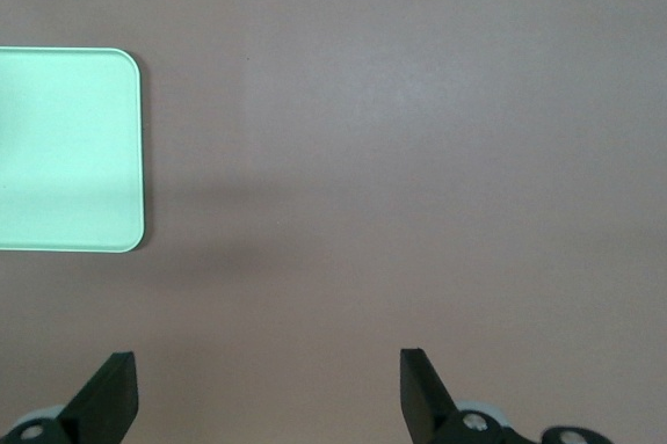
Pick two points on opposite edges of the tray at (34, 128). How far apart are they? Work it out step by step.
Actual size ~ 26.7 cm
Edges: (32, 249), (35, 47)
Apparent size = sqrt((35 - 32)**2 + (249 - 47)**2) = 202 px
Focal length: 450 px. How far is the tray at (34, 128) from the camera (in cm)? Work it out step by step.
Distance from the camera = focal length * actual size / apparent size = 450 * 26.7 / 202 = 59.5 cm
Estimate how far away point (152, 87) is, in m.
0.578
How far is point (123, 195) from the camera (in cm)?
59.4
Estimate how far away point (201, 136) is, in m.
0.586
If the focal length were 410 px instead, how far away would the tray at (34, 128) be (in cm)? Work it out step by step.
Distance from the camera = focal length * actual size / apparent size = 410 * 26.7 / 202 = 54.2 cm
